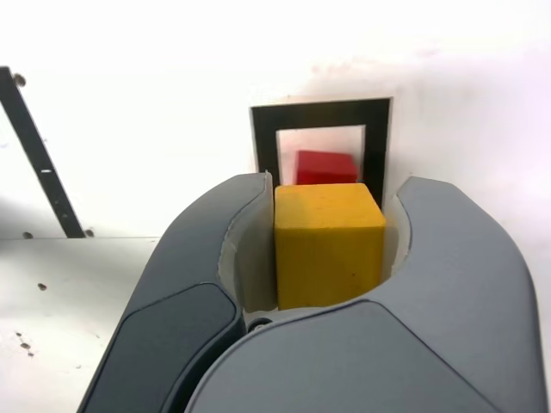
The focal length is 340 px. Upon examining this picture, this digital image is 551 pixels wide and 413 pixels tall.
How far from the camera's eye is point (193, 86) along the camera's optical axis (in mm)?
234

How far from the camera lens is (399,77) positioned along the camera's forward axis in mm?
219

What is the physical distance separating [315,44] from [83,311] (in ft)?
1.161

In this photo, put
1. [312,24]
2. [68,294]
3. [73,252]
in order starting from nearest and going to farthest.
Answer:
1. [312,24]
2. [73,252]
3. [68,294]

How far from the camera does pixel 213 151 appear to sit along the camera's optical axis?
257 mm

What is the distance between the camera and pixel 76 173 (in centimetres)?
27.8

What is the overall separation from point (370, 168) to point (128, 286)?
26.1 cm

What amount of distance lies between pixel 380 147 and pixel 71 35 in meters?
0.228

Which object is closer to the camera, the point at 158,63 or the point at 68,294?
the point at 158,63

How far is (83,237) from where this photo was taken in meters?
0.312

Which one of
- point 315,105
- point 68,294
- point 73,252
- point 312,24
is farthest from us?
point 68,294

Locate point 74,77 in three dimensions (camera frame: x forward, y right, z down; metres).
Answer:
(0.238, -0.142, -0.093)

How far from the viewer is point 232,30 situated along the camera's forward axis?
21.4 centimetres

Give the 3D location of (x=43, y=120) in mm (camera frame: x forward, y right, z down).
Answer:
(257, -177, -67)

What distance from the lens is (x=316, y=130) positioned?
0.242 m

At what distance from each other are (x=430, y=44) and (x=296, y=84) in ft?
0.285

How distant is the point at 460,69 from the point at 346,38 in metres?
0.076

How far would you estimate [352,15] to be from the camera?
20.4 centimetres

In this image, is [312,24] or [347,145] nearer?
[312,24]

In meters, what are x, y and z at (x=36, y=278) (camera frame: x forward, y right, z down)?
(0.346, -0.246, 0.074)

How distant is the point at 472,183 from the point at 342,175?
0.105 meters

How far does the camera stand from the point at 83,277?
0.339 meters

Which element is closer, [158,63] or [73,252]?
[158,63]
